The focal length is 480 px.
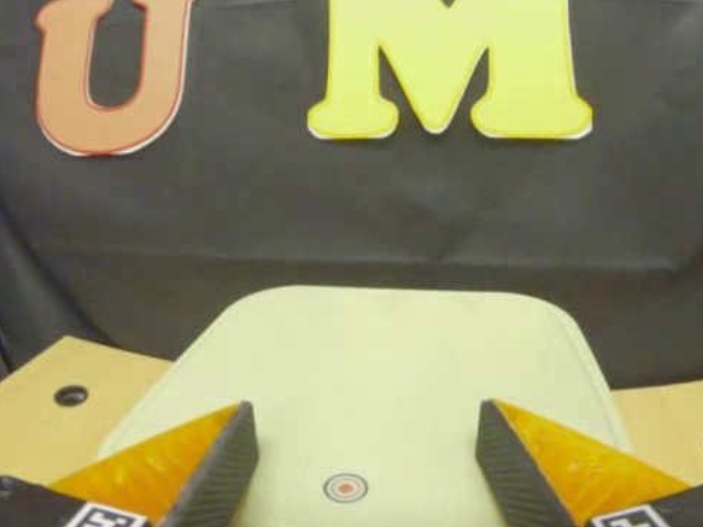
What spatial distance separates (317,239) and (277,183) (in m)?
0.098

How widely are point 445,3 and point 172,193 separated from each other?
0.468 meters

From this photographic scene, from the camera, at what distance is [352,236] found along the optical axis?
605 millimetres

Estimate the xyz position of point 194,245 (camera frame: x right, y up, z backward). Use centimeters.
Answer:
(-22.5, 2.6, -64.0)

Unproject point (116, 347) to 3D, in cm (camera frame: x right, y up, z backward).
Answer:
(-41.8, -18.0, -74.5)

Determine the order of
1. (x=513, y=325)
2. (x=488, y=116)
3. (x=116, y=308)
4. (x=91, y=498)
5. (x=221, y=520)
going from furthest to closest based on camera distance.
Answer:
(x=116, y=308)
(x=488, y=116)
(x=513, y=325)
(x=221, y=520)
(x=91, y=498)

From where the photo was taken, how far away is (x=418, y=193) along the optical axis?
0.572 m

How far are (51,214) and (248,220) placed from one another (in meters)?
0.358

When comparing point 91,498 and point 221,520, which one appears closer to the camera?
point 91,498

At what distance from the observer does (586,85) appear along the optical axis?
461mm

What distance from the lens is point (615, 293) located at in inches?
21.06

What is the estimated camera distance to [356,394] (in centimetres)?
19.4

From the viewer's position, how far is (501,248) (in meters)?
0.564

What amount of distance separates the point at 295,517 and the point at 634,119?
1.819 ft

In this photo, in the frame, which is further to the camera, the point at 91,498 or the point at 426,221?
the point at 426,221

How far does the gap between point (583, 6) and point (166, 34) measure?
1.835ft

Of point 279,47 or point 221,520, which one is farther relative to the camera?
point 279,47

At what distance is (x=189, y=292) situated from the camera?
66.8 cm

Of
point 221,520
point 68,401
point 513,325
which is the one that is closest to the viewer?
point 221,520

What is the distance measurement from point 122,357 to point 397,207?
1.733 feet

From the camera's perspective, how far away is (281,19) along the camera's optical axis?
0.526m

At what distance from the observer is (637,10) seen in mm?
397

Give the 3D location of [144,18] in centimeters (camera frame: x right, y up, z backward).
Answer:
(-31.0, 39.2, -53.9)
